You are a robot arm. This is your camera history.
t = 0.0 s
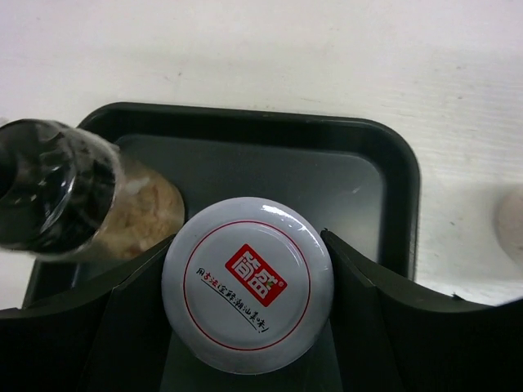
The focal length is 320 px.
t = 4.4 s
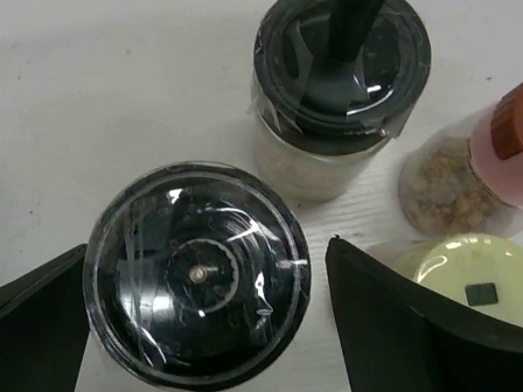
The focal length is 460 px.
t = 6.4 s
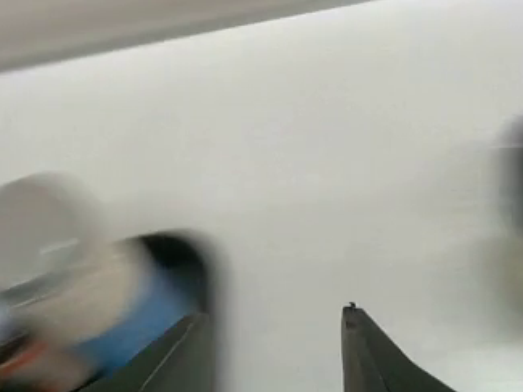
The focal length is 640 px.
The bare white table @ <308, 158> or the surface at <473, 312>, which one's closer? Pretty sure it's the surface at <473, 312>.
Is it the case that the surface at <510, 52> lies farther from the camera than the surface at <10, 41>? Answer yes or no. no
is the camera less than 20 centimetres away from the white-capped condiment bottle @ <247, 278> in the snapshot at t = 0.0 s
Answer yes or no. yes
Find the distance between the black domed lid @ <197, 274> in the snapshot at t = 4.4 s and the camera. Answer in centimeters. Somewhere near 12.1 centimetres.
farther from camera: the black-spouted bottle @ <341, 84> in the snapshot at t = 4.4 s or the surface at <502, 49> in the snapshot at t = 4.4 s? The surface at <502, 49> in the snapshot at t = 4.4 s lies farther out.
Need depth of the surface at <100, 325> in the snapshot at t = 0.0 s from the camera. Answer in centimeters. 7.3 centimetres.
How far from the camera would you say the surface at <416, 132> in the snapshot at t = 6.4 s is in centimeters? It's about 42.4 centimetres away.
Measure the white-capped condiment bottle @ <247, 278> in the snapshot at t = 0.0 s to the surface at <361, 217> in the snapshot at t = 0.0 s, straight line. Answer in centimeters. The distance is about 12.3 centimetres.
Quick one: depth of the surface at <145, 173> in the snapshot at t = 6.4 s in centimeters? 47.7 centimetres, roughly.
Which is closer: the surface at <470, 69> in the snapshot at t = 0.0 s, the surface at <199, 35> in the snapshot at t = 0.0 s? Looks like the surface at <470, 69> in the snapshot at t = 0.0 s.
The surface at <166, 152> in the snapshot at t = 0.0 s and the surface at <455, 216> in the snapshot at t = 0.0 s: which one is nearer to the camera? The surface at <455, 216> in the snapshot at t = 0.0 s, it seems.
